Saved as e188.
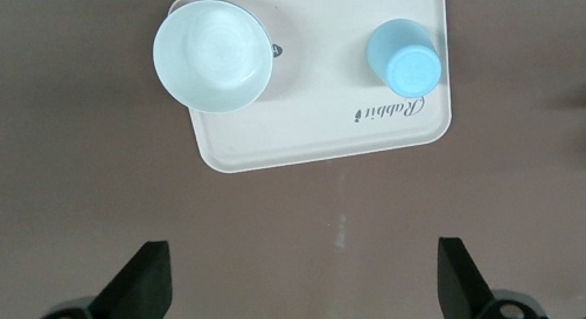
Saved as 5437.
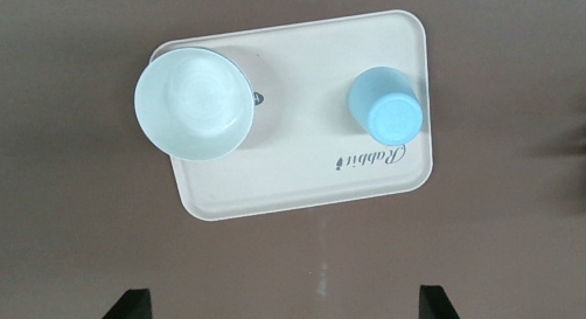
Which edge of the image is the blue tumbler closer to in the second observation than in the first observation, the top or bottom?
Bottom.
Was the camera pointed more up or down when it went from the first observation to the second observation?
Up.
